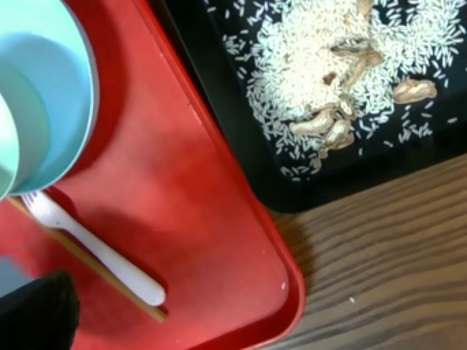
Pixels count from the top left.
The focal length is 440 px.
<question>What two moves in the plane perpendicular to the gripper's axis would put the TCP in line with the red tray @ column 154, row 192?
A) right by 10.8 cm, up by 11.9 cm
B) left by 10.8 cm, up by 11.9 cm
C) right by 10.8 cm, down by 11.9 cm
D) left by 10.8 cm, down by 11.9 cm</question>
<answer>D)</answer>
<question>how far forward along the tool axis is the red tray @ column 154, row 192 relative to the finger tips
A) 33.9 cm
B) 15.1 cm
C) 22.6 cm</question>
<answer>C)</answer>
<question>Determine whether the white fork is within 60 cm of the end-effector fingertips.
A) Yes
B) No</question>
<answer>A)</answer>
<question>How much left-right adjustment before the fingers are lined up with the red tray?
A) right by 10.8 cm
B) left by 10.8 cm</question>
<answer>B)</answer>
